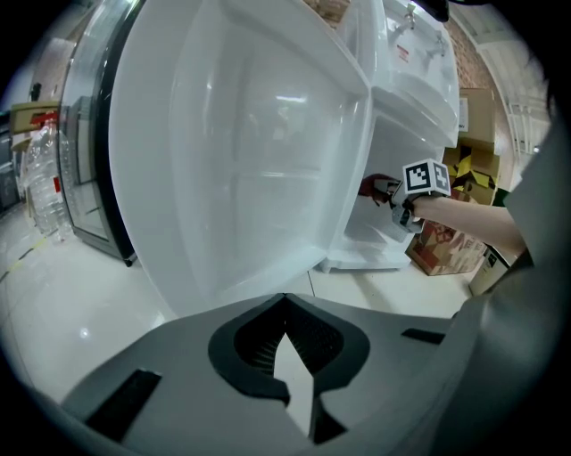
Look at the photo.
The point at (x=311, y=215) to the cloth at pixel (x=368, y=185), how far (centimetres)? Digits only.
26.0
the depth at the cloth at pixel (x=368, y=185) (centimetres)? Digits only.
36.2
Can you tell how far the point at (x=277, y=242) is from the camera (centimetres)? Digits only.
20.3
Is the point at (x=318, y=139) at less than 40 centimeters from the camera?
Yes
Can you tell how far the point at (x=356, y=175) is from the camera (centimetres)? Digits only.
21.8
